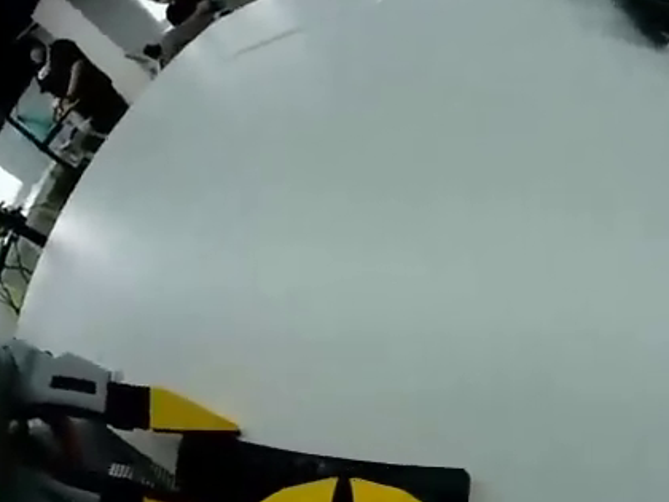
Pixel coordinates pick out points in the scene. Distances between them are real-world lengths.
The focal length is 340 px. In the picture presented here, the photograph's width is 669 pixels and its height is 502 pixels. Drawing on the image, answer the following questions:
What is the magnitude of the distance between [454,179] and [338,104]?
13.7 centimetres

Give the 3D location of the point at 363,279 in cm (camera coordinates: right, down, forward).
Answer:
(1.5, 1.5, 16.9)

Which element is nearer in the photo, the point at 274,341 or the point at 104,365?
the point at 274,341

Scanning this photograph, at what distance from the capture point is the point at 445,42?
26.7cm

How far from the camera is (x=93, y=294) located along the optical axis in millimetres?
307

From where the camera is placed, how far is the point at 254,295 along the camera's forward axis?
7.68 inches

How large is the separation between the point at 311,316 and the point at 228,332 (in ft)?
0.186

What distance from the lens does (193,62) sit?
0.652 meters

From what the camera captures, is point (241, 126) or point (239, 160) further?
point (241, 126)

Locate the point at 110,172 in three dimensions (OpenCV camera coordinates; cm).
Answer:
(-39.9, -16.2, 50.1)

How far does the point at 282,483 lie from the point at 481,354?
10.2 cm

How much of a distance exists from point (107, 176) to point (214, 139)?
32.9 centimetres

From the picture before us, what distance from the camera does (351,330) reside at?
0.158 m

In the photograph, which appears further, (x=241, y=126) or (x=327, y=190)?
(x=241, y=126)

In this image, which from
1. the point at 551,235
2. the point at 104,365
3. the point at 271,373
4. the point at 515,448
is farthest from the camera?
the point at 104,365

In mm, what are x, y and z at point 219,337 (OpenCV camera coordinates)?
(-71, 50, 191)

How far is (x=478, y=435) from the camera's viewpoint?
110 millimetres

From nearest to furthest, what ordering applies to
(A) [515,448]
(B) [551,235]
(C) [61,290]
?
1. (A) [515,448]
2. (B) [551,235]
3. (C) [61,290]

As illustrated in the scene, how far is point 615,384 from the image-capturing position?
0.308 ft

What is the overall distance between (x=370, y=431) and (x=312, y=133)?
218 millimetres

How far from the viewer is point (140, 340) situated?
0.226m

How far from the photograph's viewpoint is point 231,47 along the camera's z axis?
56.3cm

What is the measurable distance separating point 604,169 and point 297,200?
19.4 centimetres
